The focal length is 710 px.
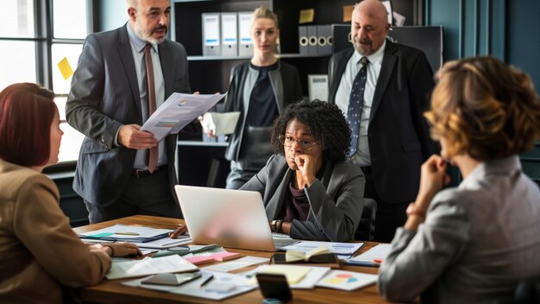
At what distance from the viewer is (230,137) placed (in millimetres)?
4723

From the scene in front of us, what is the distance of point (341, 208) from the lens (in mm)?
2699

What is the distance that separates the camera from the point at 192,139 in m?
5.39

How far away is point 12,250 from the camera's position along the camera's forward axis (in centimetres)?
195

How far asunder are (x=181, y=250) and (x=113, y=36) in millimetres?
1434

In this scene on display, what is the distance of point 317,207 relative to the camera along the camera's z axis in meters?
2.63

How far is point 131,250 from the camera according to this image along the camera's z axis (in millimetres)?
2342

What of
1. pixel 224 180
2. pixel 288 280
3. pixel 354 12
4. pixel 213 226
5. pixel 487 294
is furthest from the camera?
pixel 224 180

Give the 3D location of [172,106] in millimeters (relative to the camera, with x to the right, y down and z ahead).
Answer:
(-399, -186, 2920)

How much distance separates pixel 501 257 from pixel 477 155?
0.23 meters

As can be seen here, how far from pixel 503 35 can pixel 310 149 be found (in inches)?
84.4

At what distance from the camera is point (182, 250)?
2385mm

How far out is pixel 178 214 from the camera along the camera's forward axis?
3.56 metres

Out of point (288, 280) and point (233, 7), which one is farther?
point (233, 7)

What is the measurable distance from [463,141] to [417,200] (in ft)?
0.96

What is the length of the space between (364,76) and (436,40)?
92cm

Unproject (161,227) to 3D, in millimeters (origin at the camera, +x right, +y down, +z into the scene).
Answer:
(-435, 304, 2857)

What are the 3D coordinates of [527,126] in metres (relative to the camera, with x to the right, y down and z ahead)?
(0.56, -0.06, 1.54)

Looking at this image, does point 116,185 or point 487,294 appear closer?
point 487,294

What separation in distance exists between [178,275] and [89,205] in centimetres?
148

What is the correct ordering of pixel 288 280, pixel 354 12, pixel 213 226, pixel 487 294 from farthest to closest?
pixel 354 12
pixel 213 226
pixel 288 280
pixel 487 294

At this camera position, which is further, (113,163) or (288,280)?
(113,163)

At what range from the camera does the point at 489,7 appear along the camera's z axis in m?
4.46
